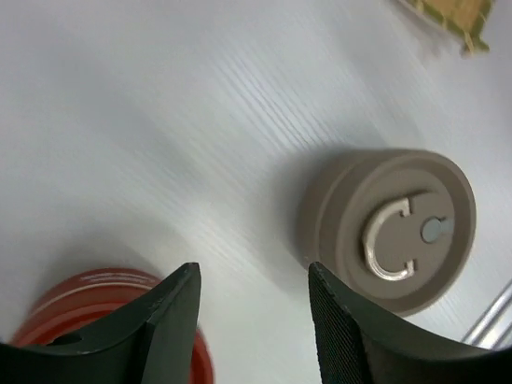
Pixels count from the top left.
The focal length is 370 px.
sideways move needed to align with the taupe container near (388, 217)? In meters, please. right: 0.087
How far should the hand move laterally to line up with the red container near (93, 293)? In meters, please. left: 0.085
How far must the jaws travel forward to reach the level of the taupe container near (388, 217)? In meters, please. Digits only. 0.071
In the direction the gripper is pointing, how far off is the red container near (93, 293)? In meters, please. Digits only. 0.015
